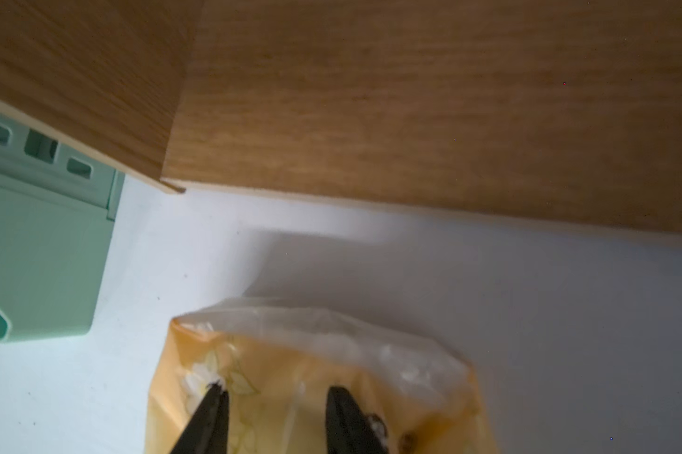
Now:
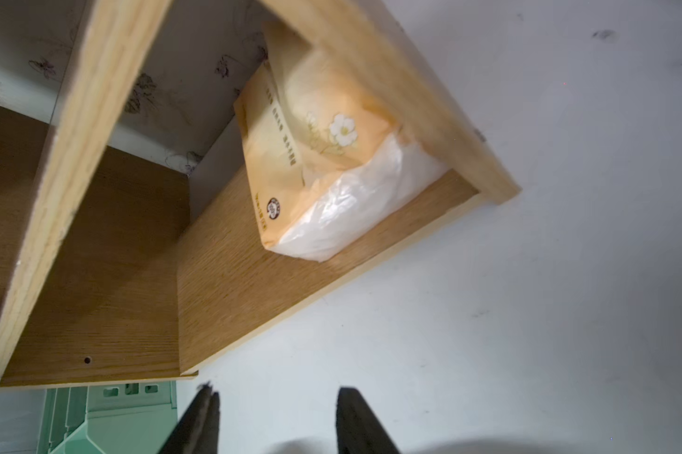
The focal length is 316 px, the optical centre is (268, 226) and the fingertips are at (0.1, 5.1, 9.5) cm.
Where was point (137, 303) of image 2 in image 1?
out of view
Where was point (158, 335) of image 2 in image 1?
[146, 79]
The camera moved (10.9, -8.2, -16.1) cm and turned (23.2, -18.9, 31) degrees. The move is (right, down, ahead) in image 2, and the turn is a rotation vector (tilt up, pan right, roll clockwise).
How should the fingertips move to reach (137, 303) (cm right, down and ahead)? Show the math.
In image 1: out of view, so can't triangulate
Depth by eye ≈ 31.6 cm
Right of the camera ≈ -13.1 cm
Down from the camera ≈ 7.2 cm
From the fingertips = (right, down, depth) - fingertips = (-13.1, 7.2, 31.6) - (0.1, 5.1, 9.5) = (-13.2, 2.1, 22.1) cm
Between the fingers? no
